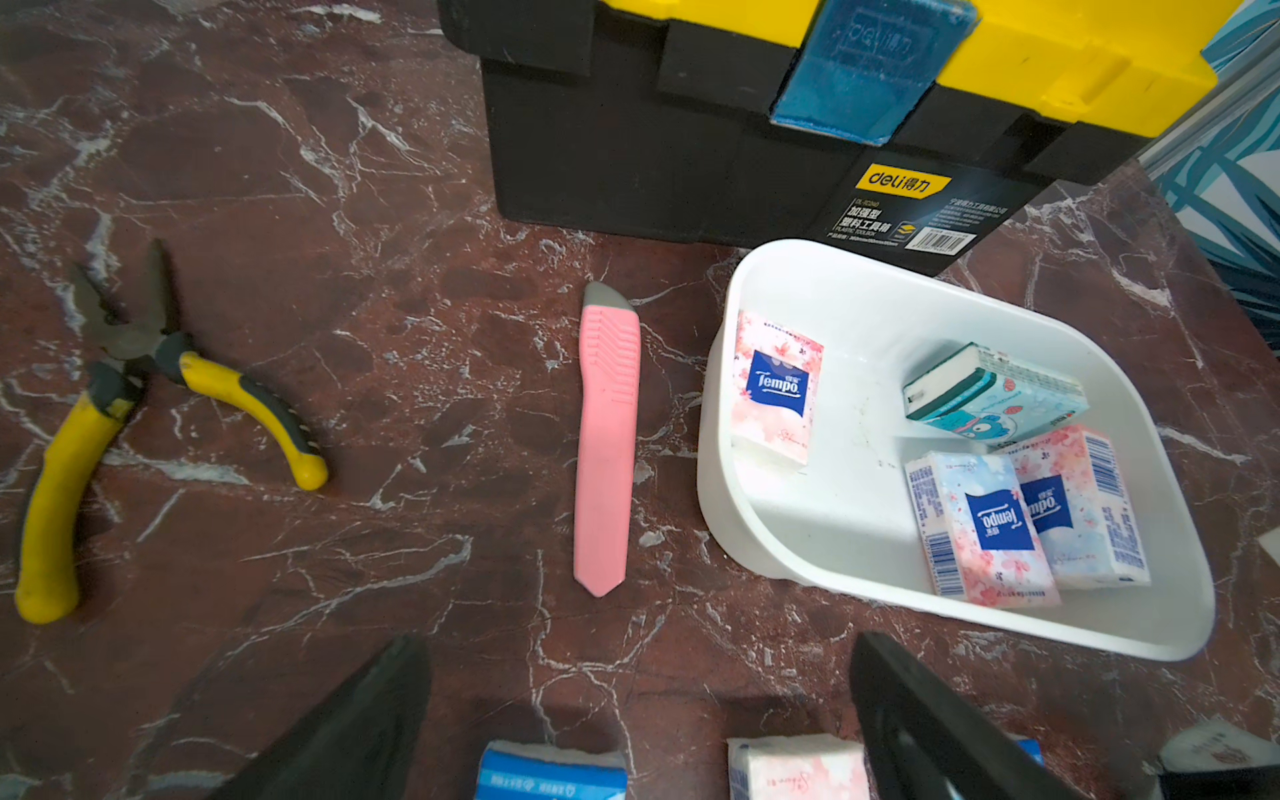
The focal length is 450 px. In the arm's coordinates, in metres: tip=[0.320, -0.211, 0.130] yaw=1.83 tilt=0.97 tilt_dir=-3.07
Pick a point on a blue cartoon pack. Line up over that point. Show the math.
Blue cartoon pack: at (984, 395)
Spot straight below the gripper: (568, 648)
Offset right in the picture ≈ 0.217 m
Offset up in the picture ≈ 0.116 m
Picture right, in the arm's axes = (cos(yaw), sin(yaw)) = (cos(1.83), sin(1.83)) = (-0.256, 0.967)
Picture up, in the arm's axes = (-sin(yaw), cos(yaw)) = (-0.967, -0.256)
Move = offset right × picture right + offset up × picture up = 0.217 × (-0.256, 0.967) + 0.116 × (-0.967, -0.256) = (-0.168, 0.180) m
Goal = tip + move = (0.320, -0.211) + (-0.168, 0.180) = (0.152, -0.031) m
Length of the move = √((-0.168)² + 0.180²) = 0.246 m
Lined up to begin with (within 0.02 m)? 0.246 ≥ 0.02, so no
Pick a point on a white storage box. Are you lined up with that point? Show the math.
White storage box: at (820, 523)
Spot straight below the gripper: (568, 648)
Offset right in the picture ≈ 0.132 m
Offset up in the picture ≈ 0.055 m
Picture right, in the arm's axes = (cos(yaw), sin(yaw)) = (cos(1.83), sin(1.83)) = (-0.256, 0.967)
Picture up, in the arm's axes = (-sin(yaw), cos(yaw)) = (-0.967, -0.256)
Move = offset right × picture right + offset up × picture up = 0.132 × (-0.256, 0.967) + 0.055 × (-0.967, -0.256) = (-0.087, 0.114) m
Goal = tip + move = (0.320, -0.211) + (-0.087, 0.114) = (0.233, -0.097) m
Length of the move = √((-0.087)² + 0.114²) = 0.143 m
Lined up (within 0.02 m)? 0.143 ≥ 0.02, so no
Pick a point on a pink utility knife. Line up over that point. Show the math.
Pink utility knife: at (611, 323)
Spot straight below the gripper: (568, 648)
Offset right in the picture ≈ 0.011 m
Offset up in the picture ≈ 0.150 m
Picture right, in the arm's axes = (cos(yaw), sin(yaw)) = (cos(1.83), sin(1.83)) = (-0.256, 0.967)
Picture up, in the arm's axes = (-sin(yaw), cos(yaw)) = (-0.967, -0.256)
Move = offset right × picture right + offset up × picture up = 0.011 × (-0.256, 0.967) + 0.150 × (-0.967, -0.256) = (-0.148, -0.028) m
Goal = tip + move = (0.320, -0.211) + (-0.148, -0.028) = (0.172, -0.239) m
Length of the move = √((-0.148)² + (-0.028)²) = 0.151 m
Lined up to begin with (within 0.02 m)? 0.151 ≥ 0.02, so no
